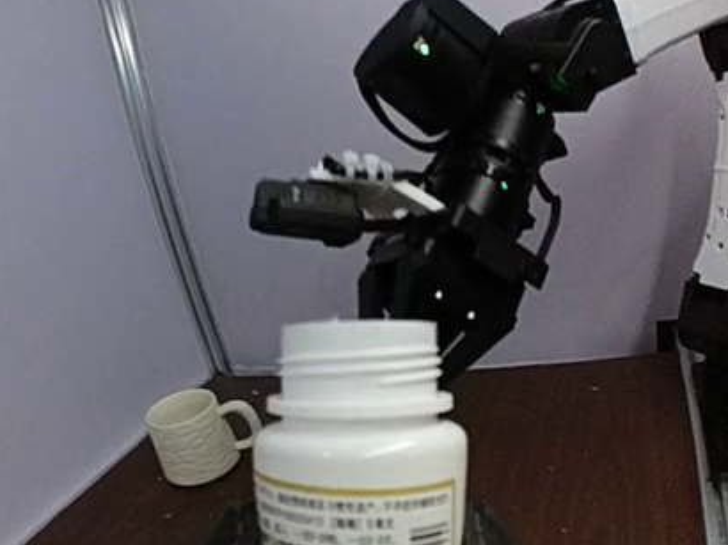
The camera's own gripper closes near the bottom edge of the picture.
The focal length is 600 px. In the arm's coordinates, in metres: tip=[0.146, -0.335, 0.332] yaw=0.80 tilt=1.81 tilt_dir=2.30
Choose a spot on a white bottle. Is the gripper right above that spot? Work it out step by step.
White bottle: at (359, 469)
Where the gripper would land: (359, 535)
Gap right in the picture: about 0.005 m
Gap up in the picture: about -0.014 m (measured in the arm's xy plane; from this camera angle, the point appears above the landing spot)
Picture right, in the arm's axes = (cos(yaw), sin(yaw)) = (cos(0.80), sin(0.80)) = (0.697, 0.717)
Picture up, in the arm's axes = (-sin(yaw), cos(yaw)) = (-0.717, 0.697)
Move = gap right * picture right + gap up * picture up = 0.005 * (0.697, 0.717) + (-0.014) * (-0.717, 0.697) = (0.014, -0.006) m
New position = tip + move = (0.146, -0.335) + (0.014, -0.006) = (0.160, -0.341) m
Distance to move = sqrt(0.014^2 + (-0.006)^2) = 0.015 m
Lined up (within 0.02 m)? 0.015 < 0.02, so yes
